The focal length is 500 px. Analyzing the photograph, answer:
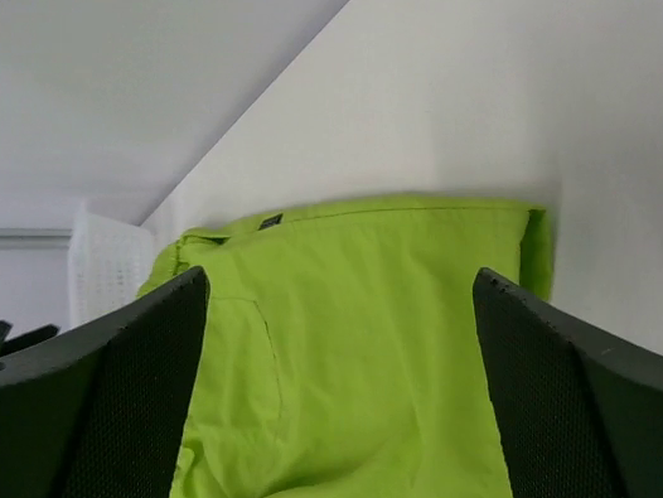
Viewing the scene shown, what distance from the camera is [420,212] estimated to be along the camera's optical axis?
255 millimetres

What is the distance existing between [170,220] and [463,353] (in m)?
0.541

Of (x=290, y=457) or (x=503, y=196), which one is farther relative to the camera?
(x=290, y=457)

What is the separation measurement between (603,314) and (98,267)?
2.221 ft

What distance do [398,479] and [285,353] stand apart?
0.132 metres

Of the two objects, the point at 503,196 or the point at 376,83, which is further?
the point at 376,83

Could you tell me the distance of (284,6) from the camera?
1.039 feet

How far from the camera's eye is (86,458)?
8.0cm

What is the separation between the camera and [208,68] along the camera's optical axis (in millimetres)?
373

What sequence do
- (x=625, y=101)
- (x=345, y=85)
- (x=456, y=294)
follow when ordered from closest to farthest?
(x=625, y=101) → (x=456, y=294) → (x=345, y=85)

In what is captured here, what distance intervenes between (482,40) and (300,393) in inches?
9.75

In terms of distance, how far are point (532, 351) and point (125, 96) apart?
384 mm

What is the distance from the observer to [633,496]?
6.6 cm

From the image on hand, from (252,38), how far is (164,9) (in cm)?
6.1

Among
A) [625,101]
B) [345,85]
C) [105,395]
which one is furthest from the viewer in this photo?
[345,85]

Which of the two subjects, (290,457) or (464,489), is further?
(290,457)

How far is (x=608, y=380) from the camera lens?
7.2 centimetres

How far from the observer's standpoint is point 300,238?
0.346 m

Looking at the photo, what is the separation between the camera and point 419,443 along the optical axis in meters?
0.256

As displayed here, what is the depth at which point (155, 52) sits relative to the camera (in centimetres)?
34.5

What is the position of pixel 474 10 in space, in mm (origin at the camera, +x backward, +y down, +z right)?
(-242, -117, 70)

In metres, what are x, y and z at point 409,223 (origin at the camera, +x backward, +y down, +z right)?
(-0.261, -0.013, 0.041)

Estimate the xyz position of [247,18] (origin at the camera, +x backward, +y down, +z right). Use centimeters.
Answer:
(-32.3, -15.0, -5.5)
